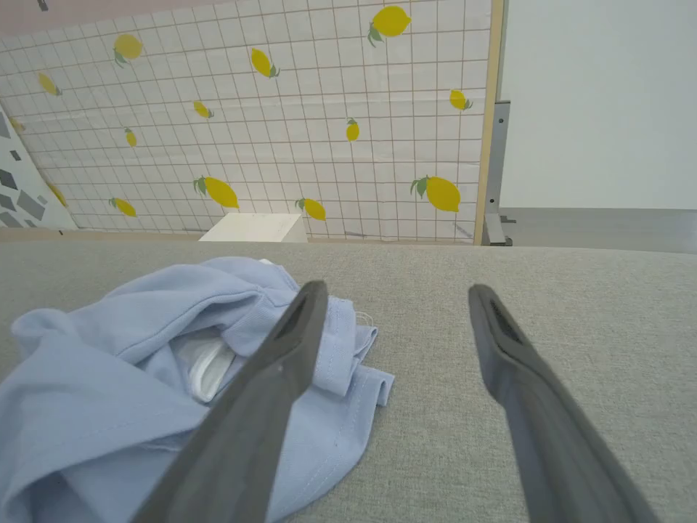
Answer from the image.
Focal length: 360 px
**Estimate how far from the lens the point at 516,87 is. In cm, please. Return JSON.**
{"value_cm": 83.5}

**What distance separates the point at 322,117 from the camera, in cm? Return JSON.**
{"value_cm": 82.2}

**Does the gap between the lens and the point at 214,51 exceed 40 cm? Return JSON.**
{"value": true}

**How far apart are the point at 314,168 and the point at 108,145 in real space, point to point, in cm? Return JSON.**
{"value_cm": 58.0}

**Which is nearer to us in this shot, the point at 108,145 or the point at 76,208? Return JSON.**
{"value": "point at 108,145"}

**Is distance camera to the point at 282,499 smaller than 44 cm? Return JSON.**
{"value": true}

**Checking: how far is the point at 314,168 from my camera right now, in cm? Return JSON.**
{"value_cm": 90.3}

